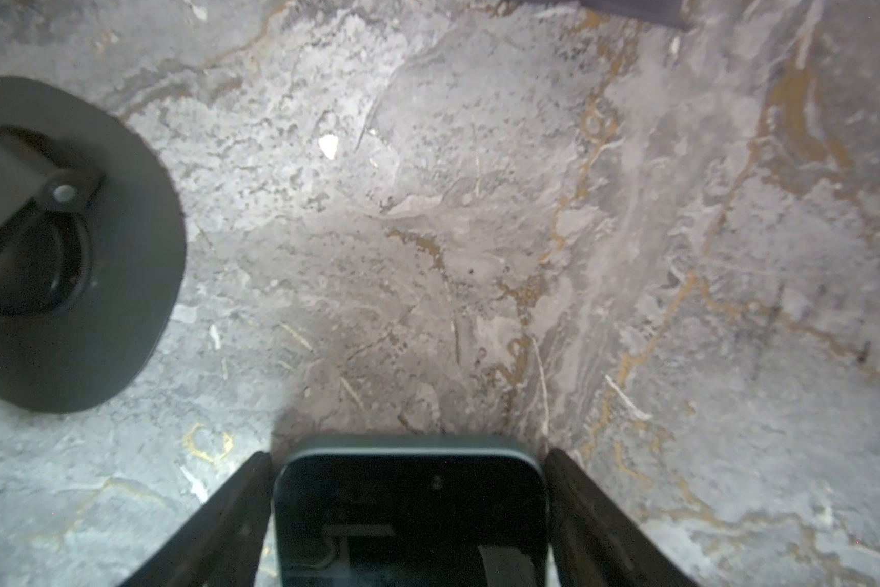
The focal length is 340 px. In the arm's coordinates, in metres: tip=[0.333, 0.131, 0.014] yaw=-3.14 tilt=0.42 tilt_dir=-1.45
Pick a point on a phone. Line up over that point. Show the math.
Phone: at (412, 509)
Spot straight below the gripper: (401, 469)
Offset right in the picture ≈ 0.003 m
Offset up in the picture ≈ -0.005 m
Picture right, in the arm's axes = (cos(yaw), sin(yaw)) = (cos(-3.14), sin(-3.14)) = (-1.000, -0.002)
Picture up, in the arm's axes = (-sin(yaw), cos(yaw)) = (0.002, -1.000)
Move = offset right × picture right + offset up × picture up = 0.003 × (-1.000, -0.002) + (-0.005) × (0.002, -1.000) = (-0.003, 0.005) m
Goal = tip + move = (0.333, 0.131) + (-0.003, 0.005) = (0.330, 0.136) m
Distance to move = √((-0.003)² + 0.005²) = 0.006 m
Already lined up (within 0.02 m)? 0.006 < 0.02, so yes
